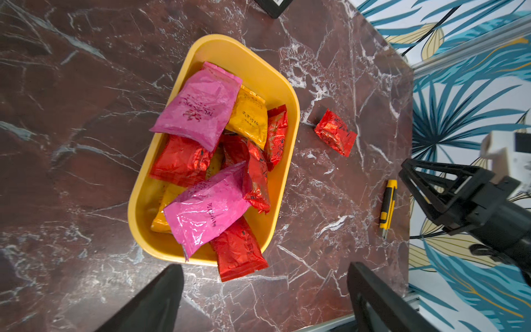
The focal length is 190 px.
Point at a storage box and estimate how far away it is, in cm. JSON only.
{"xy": [229, 42], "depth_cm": 22.6}
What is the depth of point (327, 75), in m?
0.419
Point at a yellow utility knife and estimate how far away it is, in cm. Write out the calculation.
Location: (388, 203)
Opposite edges: (382, 238), (392, 179)
Span in the image = √((392 - 382)² + (238 - 179)²) = 60 px
Actual span ≈ 15.2 cm
Depth = focal length · actual span / span in the image = 190 · 15.2 / 60 = 48.1 cm
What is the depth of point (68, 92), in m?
0.197
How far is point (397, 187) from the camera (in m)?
0.523
